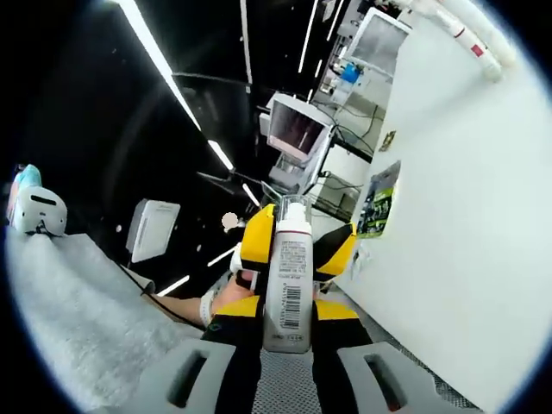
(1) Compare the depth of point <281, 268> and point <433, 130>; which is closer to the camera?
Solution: point <281, 268>
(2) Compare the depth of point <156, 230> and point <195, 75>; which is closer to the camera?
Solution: point <195, 75>
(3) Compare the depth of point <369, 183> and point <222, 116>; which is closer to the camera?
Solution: point <369, 183>
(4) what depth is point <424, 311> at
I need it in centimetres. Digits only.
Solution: 12.1
